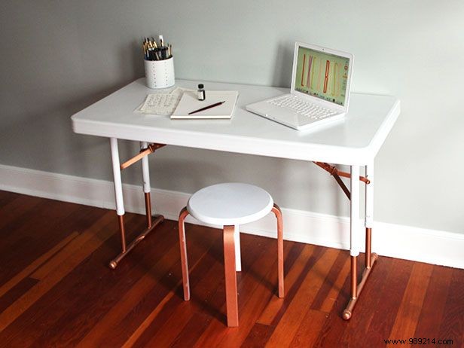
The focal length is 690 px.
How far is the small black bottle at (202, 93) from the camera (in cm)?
274.4
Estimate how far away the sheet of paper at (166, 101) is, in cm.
276.0
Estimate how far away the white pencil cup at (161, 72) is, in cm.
294.5
